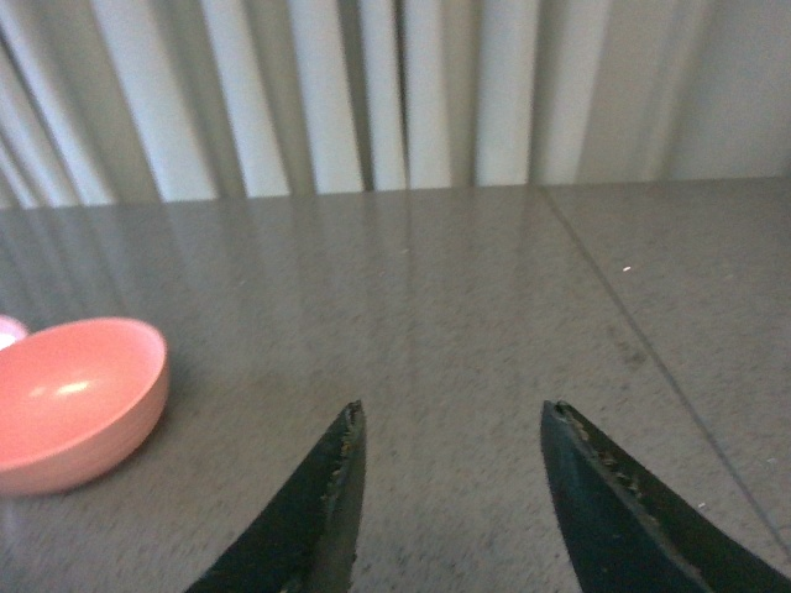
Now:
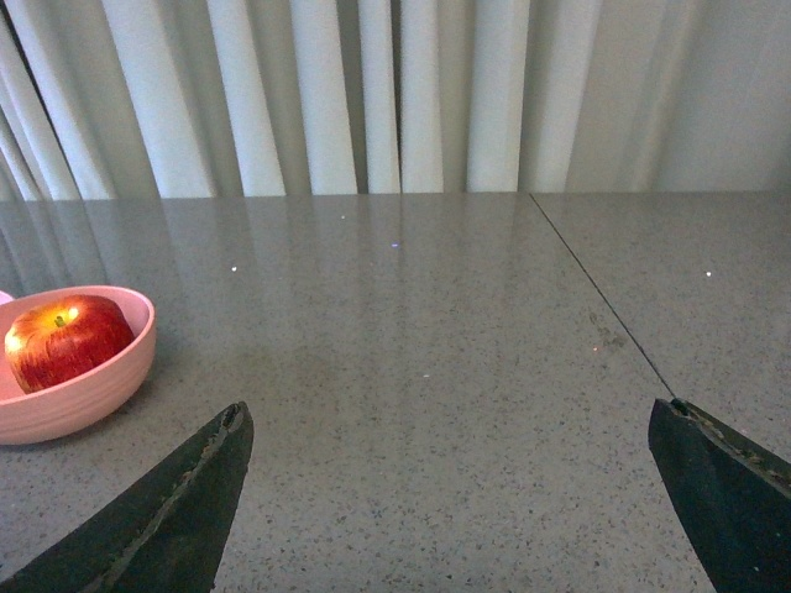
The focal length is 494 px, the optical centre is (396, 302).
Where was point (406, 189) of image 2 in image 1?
[413, 185]
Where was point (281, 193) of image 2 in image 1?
[285, 192]
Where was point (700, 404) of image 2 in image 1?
[724, 429]
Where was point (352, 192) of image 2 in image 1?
[358, 190]
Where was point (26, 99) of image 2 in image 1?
[21, 106]
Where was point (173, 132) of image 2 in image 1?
[173, 135]
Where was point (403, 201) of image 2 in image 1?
[411, 199]
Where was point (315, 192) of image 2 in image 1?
[320, 191]
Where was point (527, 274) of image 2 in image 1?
[541, 282]
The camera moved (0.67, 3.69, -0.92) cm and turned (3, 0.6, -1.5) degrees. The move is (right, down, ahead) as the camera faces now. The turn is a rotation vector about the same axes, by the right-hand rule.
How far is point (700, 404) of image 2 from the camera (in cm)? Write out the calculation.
Same point in image 1: (724, 429)
Lens distortion: small
With the camera's turn undone = (724, 429) rotated by (-3, -0.6, 1.5) degrees = (718, 465)
Disparity in y = 465 − 404 = 61 px
Pixels from centre = 465 − 302 = 163 px
Depth = (focal length × move down − pixels from centre × move ahead) / disparity = (494 × 3.69 − 163 × (-0.92)) / 61 = (1822.86 − (-149.96)) / 61 = 1972.82 / 61 = 32.3 cm
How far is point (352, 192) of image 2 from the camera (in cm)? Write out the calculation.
Same point in image 1: (358, 190)
Lens distortion: small
With the camera's turn undone = (358, 190) rotated by (-3, -0.6, 1.5) degrees = (356, 216)
Disparity in y = 216 − 192 = 24 px
Pixels from centre = 216 − 302 = -86 px
Depth = (focal length × move down − pixels from centre × move ahead) / disparity = (494 × 3.69 − (-86) × (-0.92)) / 24 = (1822.86 − 79.12) / 24 = 1743.74 / 24 = 72.7 cm
